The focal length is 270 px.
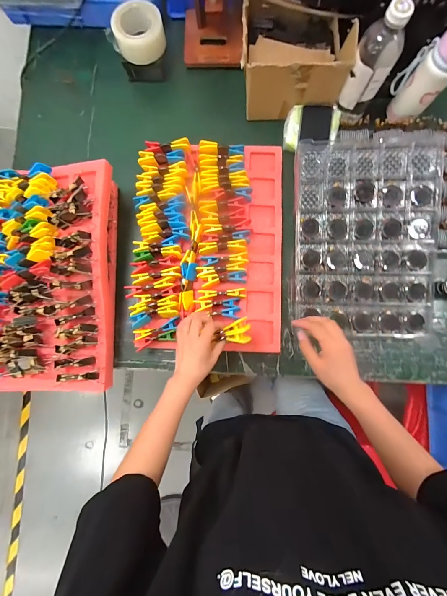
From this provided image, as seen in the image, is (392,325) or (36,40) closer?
(392,325)

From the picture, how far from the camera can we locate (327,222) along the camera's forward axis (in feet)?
1.975

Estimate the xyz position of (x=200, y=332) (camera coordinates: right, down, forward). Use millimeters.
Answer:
(-41, 63, 484)

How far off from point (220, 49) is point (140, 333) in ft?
2.501

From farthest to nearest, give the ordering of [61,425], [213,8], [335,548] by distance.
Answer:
[61,425] → [213,8] → [335,548]

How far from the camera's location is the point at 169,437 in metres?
0.425

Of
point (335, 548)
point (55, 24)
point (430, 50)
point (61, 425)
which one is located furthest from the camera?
point (61, 425)

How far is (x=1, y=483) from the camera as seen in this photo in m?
1.311

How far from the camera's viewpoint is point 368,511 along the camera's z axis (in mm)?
275

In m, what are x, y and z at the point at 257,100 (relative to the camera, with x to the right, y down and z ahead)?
(0.083, -0.477, 0.646)

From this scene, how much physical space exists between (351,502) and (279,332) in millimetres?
361

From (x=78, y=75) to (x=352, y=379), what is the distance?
3.252 feet

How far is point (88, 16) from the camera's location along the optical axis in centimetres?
67.7

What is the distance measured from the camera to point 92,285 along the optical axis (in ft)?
1.857

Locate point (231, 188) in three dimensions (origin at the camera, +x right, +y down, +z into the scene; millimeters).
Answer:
(18, -255, 624)

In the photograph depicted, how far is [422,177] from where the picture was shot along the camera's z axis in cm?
58.3

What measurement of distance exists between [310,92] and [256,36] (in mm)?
206

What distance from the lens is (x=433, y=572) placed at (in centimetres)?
21.5

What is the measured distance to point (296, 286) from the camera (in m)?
0.624

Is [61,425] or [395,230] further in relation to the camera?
[61,425]

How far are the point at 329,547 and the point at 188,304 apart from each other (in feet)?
1.477

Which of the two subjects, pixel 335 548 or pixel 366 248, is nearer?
pixel 335 548

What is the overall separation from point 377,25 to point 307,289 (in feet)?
1.703
